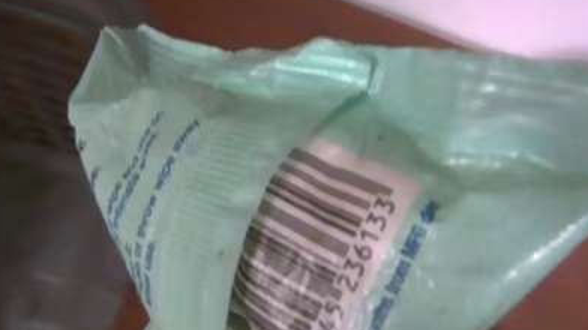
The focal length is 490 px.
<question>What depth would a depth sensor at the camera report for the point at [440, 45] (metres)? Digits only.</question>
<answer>0.61</answer>
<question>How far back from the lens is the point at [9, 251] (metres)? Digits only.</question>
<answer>0.44</answer>
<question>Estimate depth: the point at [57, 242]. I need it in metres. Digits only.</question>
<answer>0.45</answer>
